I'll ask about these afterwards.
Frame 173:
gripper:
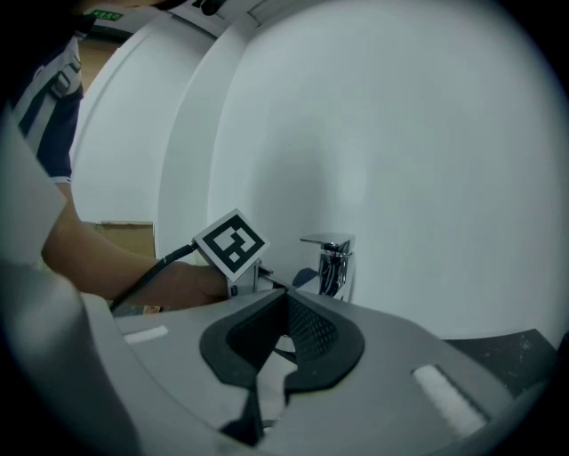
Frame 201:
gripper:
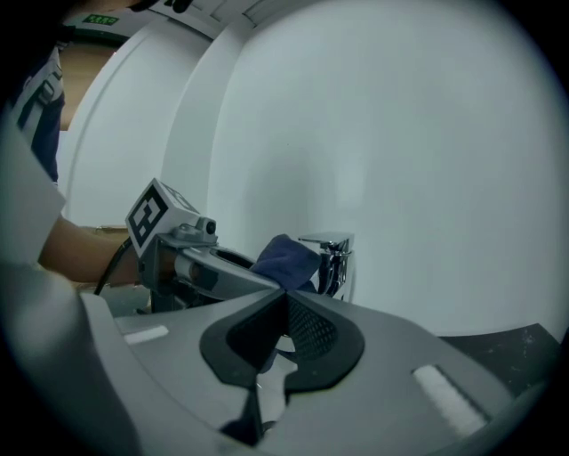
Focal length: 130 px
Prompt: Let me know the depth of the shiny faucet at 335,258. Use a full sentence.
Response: From where the picture was taken, the shiny faucet at 335,258 is about 16.0 cm away.

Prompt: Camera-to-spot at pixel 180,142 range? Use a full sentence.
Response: The spot at pixel 180,142 sits 40.0 cm from the camera.

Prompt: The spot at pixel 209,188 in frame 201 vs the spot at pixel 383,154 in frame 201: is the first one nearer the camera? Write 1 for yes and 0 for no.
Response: 0

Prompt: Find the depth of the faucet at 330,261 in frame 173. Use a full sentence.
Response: The faucet at 330,261 in frame 173 appears at a camera distance of 16.7 cm.

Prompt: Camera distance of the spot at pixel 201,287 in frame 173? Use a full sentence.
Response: Looking through the camera, the spot at pixel 201,287 in frame 173 is about 13.2 cm away.

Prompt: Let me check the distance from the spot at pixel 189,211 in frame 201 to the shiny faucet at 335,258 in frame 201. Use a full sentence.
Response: The estimated distance from the shiny faucet at 335,258 in frame 201 to the spot at pixel 189,211 in frame 201 is 18.0 cm.

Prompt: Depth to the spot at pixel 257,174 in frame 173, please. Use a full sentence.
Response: By my estimate, the spot at pixel 257,174 in frame 173 is 35.7 cm from the camera.

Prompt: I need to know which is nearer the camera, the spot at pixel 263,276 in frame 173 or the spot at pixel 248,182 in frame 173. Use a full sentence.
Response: Between the spot at pixel 263,276 in frame 173 and the spot at pixel 248,182 in frame 173, the one more in the foreground is the spot at pixel 263,276 in frame 173.

